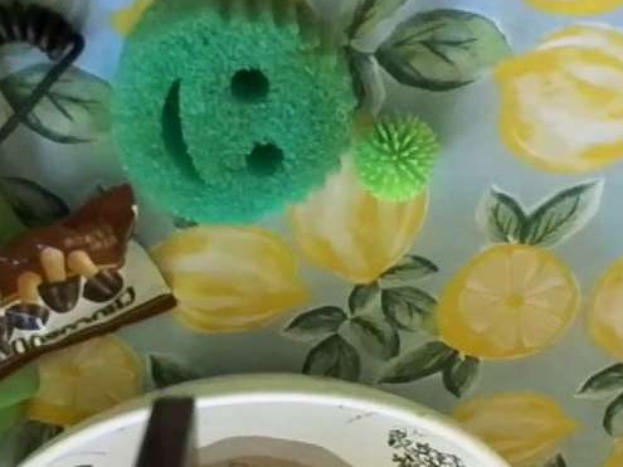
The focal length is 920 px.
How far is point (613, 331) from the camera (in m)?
0.511
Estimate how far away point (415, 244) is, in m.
0.460
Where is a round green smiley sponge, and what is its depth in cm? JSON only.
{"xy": [228, 103], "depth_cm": 36.2}
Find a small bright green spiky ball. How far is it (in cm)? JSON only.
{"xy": [397, 159], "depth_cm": 39.3}
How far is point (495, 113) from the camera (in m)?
0.415
